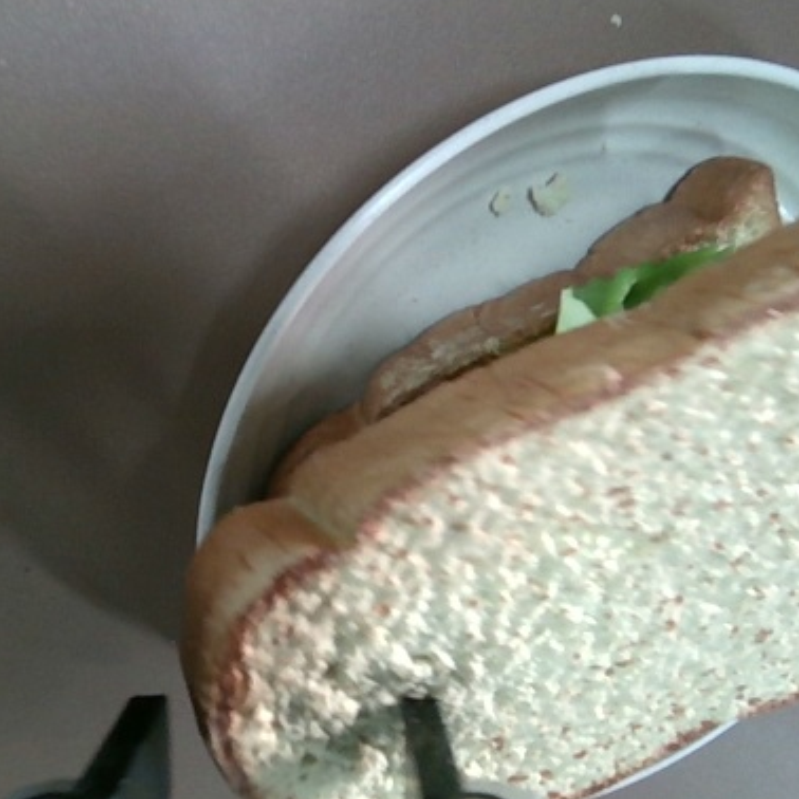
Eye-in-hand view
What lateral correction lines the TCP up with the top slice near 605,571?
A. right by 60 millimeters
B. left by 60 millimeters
A
